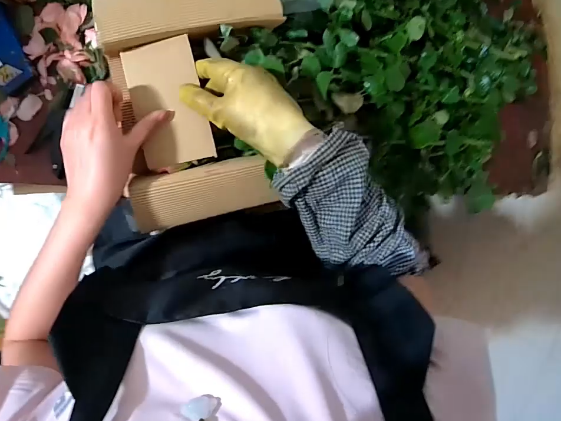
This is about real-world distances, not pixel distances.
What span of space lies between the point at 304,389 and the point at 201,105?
27.8cm

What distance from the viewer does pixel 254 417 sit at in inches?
8.06

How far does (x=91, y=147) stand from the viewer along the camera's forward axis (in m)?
0.311

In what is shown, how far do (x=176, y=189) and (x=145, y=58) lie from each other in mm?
150

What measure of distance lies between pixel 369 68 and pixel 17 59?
0.534 m

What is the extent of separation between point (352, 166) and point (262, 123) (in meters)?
0.097

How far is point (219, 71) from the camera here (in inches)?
13.34

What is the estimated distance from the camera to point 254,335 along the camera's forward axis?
0.828 feet

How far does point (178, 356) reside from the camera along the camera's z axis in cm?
24.0

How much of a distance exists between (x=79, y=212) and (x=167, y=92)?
160 millimetres

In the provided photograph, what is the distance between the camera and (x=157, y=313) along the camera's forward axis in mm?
268

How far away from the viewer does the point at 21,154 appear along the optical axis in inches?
18.68

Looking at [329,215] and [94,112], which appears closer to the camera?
[94,112]

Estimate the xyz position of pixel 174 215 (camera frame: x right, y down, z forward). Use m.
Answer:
(-0.118, 0.006, 0.393)

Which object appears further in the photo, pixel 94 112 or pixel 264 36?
pixel 264 36

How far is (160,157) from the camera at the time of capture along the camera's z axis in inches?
15.09

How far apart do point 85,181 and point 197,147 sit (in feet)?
0.416

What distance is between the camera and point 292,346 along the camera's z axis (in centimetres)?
24.3

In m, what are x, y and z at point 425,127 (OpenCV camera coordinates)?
(0.233, -0.116, 0.524)

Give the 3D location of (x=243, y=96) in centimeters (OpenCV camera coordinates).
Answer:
(-3.3, -10.7, 33.0)
